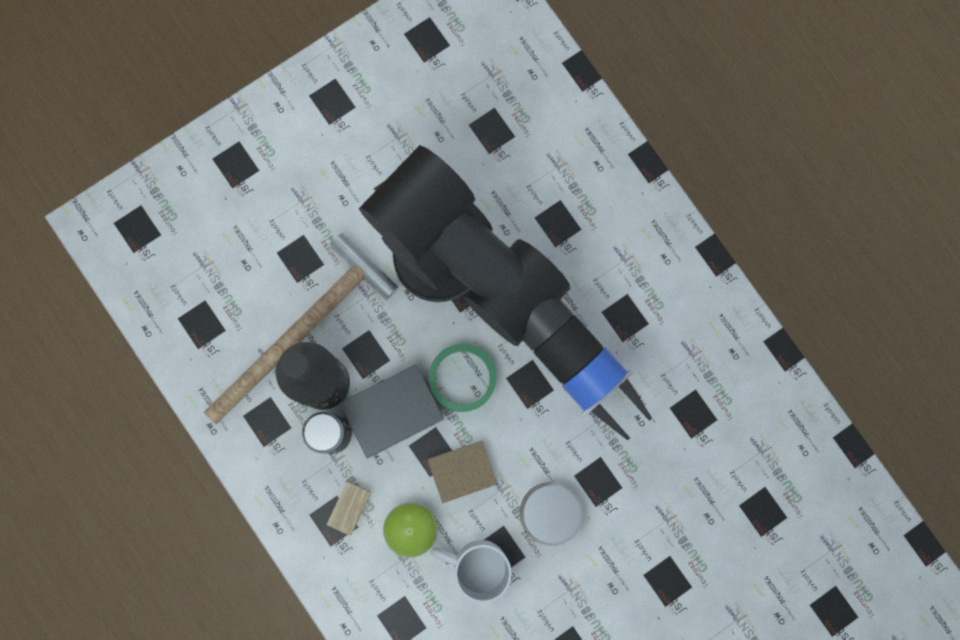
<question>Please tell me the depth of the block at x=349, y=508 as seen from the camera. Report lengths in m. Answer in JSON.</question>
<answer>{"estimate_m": 1.52}</answer>
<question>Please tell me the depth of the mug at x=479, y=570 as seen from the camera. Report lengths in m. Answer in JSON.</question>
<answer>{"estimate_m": 1.53}</answer>
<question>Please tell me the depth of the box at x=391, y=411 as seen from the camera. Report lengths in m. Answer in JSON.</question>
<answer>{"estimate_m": 1.51}</answer>
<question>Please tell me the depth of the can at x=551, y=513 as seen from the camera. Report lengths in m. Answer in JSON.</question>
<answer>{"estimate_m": 1.52}</answer>
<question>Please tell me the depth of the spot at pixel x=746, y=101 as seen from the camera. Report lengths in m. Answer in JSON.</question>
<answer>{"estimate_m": 2.61}</answer>
